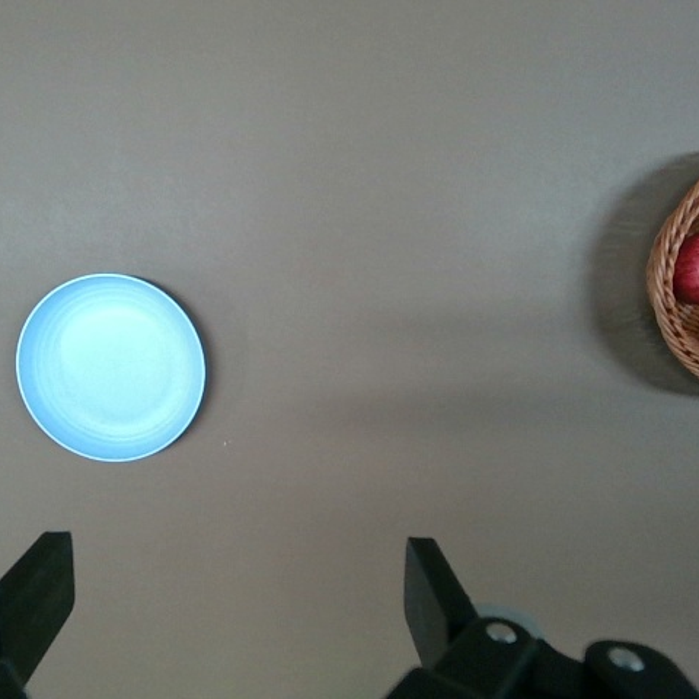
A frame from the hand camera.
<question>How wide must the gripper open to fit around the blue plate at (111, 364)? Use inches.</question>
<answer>8 inches</answer>
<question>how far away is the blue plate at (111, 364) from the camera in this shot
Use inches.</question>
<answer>24 inches</answer>
